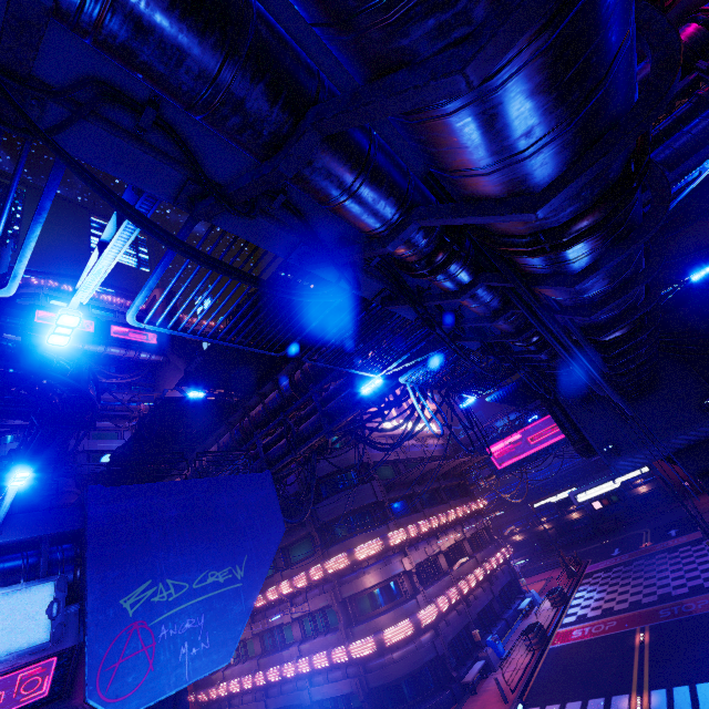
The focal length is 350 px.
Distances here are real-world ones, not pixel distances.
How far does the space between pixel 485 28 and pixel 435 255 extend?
2.79m

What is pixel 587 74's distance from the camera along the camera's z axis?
228cm

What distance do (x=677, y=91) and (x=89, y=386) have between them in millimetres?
28398

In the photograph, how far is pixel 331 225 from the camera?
4.80m

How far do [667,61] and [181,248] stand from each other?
143 inches

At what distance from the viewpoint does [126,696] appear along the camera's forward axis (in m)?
9.36

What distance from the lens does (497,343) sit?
971 cm

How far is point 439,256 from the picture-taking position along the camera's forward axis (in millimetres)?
4496

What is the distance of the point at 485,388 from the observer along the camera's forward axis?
14.9m

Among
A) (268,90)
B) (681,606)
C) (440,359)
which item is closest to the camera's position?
(268,90)

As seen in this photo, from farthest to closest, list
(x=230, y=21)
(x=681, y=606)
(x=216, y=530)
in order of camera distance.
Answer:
(x=681, y=606) → (x=216, y=530) → (x=230, y=21)

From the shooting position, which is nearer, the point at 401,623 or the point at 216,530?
the point at 216,530

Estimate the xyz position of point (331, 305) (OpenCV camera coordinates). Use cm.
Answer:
(-42, -91, 655)

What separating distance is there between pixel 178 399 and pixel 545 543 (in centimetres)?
6185

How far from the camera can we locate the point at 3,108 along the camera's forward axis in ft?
7.97

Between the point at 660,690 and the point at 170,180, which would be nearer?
the point at 170,180

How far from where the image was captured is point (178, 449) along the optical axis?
23844mm

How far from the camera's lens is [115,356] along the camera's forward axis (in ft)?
161

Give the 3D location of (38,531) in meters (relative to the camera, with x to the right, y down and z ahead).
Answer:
(-9.01, 5.03, 10.09)

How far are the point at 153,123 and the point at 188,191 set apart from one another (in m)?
0.62

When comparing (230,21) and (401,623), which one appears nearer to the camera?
(230,21)

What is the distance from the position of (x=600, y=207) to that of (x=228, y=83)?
3404 millimetres

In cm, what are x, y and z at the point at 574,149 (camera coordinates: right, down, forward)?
(169, -158, 272)
